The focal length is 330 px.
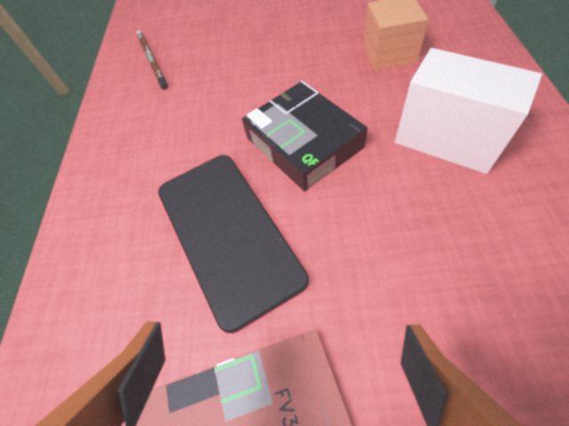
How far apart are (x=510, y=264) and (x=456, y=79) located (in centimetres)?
14.9

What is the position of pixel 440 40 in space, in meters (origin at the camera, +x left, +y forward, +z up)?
(-0.186, 0.397, 0.206)

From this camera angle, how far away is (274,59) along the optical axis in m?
0.411

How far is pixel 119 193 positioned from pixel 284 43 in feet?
0.901

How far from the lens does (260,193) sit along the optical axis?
1.022ft

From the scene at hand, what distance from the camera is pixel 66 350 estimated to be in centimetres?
25.5

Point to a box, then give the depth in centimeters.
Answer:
(305, 134), 30.4 centimeters

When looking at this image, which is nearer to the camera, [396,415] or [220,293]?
[396,415]

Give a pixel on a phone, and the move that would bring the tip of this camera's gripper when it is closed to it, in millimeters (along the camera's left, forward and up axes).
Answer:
(231, 243), offset (44, 142, 28)

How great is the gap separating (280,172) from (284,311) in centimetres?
13.2

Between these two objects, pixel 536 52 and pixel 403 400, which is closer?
pixel 403 400

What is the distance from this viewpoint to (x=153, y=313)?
0.263 m

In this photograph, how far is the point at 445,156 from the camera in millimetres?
306

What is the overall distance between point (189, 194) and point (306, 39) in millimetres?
262

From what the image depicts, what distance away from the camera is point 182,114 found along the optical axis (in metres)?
0.377

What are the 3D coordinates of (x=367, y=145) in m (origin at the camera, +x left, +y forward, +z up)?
(-0.081, 0.327, 0.066)

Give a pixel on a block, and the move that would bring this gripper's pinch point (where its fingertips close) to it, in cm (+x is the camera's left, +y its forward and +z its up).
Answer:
[465,108], offset (-14.1, 12.2, 13.4)

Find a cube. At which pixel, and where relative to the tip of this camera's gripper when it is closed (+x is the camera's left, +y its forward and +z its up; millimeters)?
(394,33), offset (-115, 210, 240)

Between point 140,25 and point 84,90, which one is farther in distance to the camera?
point 84,90

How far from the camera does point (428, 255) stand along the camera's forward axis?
26.4 centimetres

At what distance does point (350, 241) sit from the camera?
0.277m

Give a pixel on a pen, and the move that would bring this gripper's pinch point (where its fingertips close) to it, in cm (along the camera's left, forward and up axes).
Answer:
(152, 61), offset (16.5, 28.2, 24.3)
